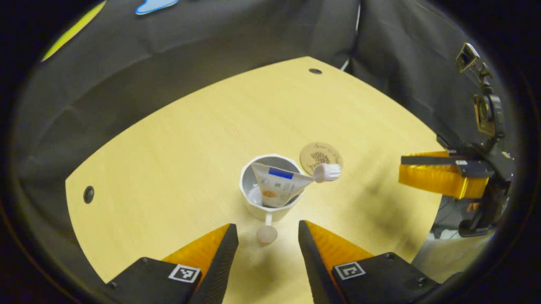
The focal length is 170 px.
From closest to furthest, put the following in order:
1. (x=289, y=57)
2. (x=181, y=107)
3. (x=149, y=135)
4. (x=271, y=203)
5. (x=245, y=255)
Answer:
(x=271, y=203), (x=245, y=255), (x=149, y=135), (x=181, y=107), (x=289, y=57)

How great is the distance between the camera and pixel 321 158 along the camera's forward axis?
1.246 ft

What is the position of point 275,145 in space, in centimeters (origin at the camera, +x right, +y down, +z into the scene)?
(1.3, -1.7, 39.9)

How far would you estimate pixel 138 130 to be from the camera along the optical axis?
0.41 m

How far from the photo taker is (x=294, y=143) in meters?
0.41

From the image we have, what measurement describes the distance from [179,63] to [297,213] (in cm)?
60.9

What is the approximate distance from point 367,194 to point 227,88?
570 mm

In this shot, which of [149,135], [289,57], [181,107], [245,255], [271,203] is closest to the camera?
[271,203]

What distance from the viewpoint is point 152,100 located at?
452 mm

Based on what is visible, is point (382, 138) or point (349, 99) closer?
point (382, 138)

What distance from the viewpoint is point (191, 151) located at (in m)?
0.37

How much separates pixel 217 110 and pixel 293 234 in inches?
16.53

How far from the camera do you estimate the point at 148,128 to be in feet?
1.36

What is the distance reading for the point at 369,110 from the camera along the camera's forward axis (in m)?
0.51

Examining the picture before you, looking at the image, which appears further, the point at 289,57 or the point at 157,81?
the point at 289,57

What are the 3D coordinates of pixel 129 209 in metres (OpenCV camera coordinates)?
(-0.326, 0.151, 0.264)

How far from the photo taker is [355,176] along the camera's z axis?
35.0 cm

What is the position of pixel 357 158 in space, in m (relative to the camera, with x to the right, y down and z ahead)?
(0.217, 0.018, 0.380)

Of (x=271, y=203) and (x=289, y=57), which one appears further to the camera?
(x=289, y=57)

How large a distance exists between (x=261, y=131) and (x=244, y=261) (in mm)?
337

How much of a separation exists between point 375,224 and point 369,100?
1.707 ft

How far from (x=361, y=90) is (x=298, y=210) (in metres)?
0.63

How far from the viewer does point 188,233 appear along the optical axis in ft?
0.85
